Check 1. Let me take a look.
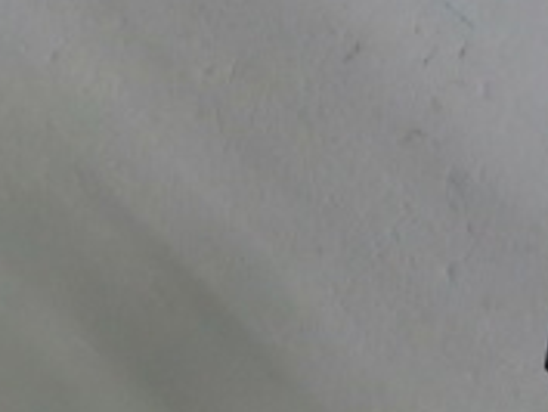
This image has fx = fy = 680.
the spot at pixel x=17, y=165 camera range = 16.6 centimeters
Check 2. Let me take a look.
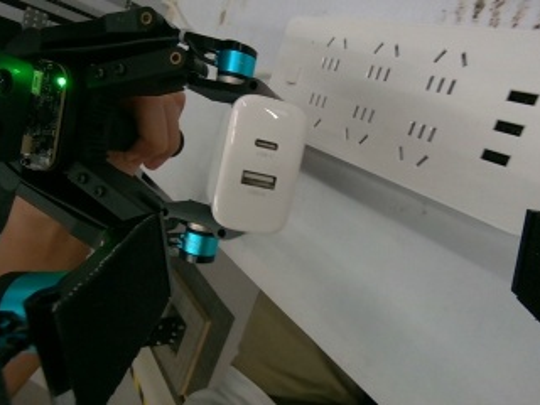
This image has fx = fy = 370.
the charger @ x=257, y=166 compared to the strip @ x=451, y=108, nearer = the charger
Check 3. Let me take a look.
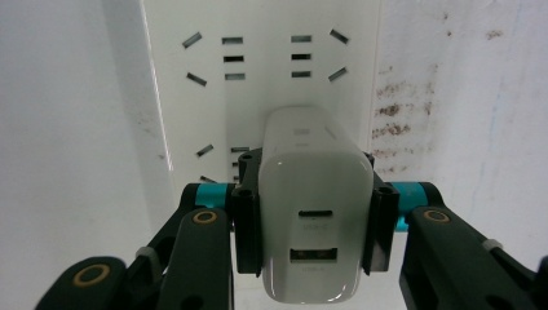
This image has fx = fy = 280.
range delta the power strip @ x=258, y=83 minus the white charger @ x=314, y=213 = 3.2 centimeters
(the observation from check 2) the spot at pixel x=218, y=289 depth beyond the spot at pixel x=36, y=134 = 155.1 centimeters
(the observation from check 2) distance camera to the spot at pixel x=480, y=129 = 16.4 centimeters
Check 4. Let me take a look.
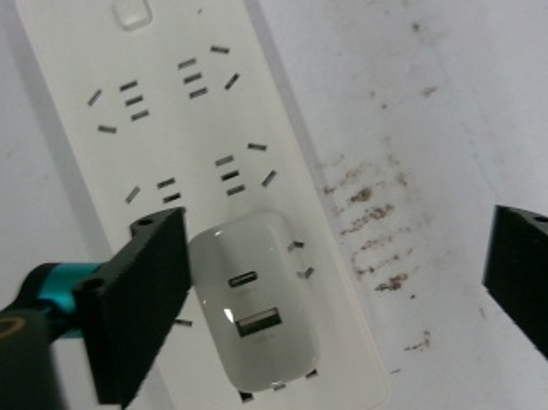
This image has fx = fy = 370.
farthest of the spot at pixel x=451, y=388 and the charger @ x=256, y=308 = the spot at pixel x=451, y=388
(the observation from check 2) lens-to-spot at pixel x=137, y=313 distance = 8.4 centimeters
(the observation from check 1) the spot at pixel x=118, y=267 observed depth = 17.0 centimeters
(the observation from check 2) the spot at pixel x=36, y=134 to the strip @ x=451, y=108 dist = 19.1 centimeters
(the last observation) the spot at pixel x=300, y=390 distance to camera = 15.1 centimeters
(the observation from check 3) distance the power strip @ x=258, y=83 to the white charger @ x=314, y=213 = 5.6 centimeters
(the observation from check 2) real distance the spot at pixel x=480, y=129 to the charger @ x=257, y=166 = 11.2 centimeters
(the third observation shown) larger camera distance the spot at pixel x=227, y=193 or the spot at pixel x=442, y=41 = the spot at pixel x=442, y=41
